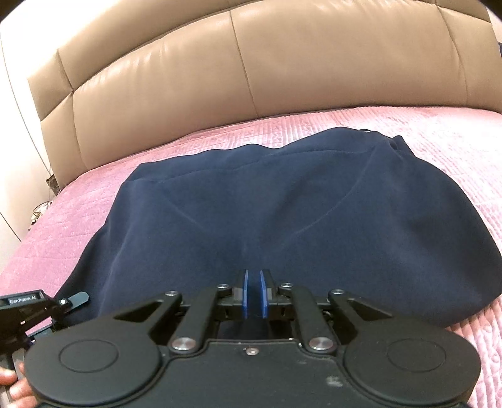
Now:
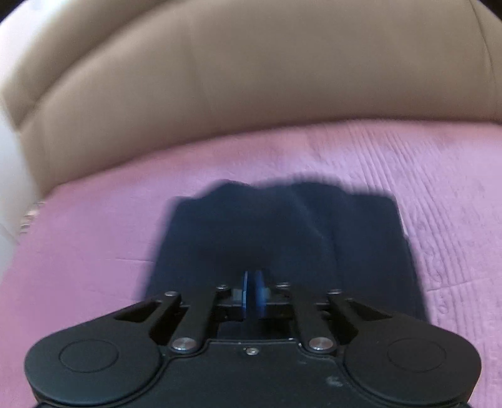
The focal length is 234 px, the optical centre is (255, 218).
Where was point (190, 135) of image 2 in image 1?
[233, 116]
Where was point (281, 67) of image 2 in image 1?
[309, 66]
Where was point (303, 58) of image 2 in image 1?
[324, 60]
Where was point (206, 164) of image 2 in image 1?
[251, 134]
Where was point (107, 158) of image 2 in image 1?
[145, 139]
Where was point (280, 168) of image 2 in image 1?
[315, 130]
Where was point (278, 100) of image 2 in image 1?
[306, 89]
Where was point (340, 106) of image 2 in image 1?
[351, 95]
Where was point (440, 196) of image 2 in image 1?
[431, 139]
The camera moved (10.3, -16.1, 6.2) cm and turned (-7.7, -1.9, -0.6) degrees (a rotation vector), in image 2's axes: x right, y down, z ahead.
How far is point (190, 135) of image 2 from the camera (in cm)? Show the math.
Same point in image 1: (233, 116)
Lens distortion: too large to triangulate
Depth: about 47.0 cm
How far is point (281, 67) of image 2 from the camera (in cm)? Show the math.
Same point in image 1: (309, 66)
Lens distortion: too large to triangulate
Depth: about 35.0 cm
